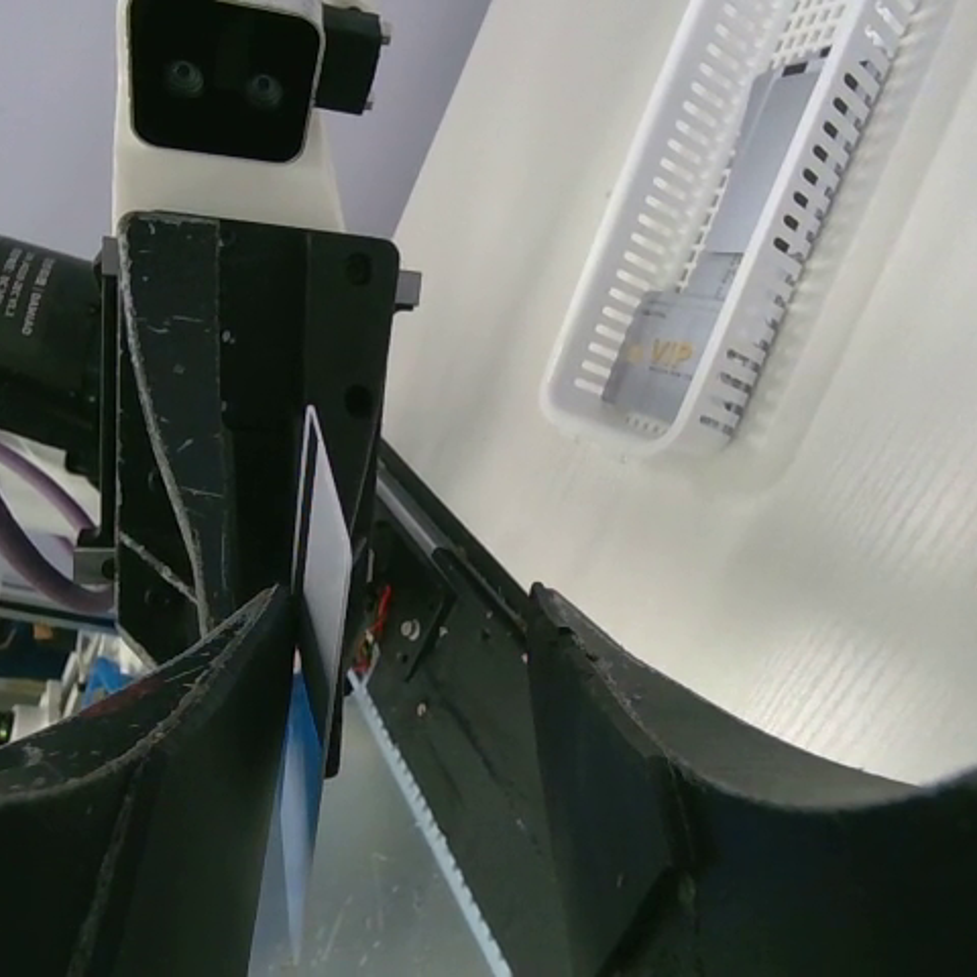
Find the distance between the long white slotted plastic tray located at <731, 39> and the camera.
About 15.1 inches.

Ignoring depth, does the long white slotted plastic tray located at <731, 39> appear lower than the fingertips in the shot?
No.

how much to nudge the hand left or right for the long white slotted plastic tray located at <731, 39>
5.9 inches to the right.

